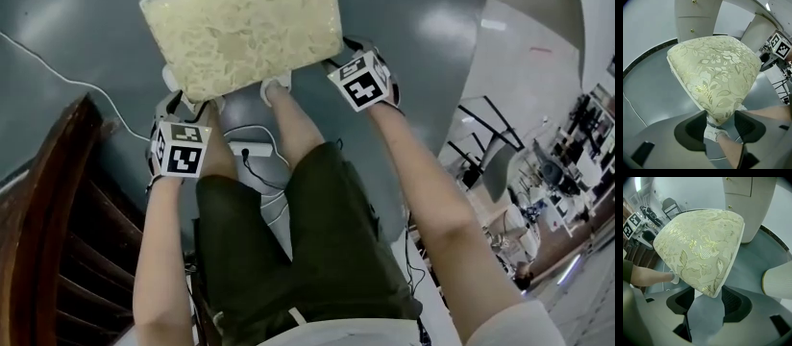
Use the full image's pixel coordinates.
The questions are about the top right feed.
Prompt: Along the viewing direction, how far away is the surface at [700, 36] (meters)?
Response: 0.409

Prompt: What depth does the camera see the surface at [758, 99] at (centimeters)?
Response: 50.5

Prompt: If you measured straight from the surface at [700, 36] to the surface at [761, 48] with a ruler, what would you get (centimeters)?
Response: 479.5

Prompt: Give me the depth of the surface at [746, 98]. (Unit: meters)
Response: 0.513

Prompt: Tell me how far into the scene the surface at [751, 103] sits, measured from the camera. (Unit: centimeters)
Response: 49.0

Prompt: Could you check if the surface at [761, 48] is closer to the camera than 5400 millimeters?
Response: Yep

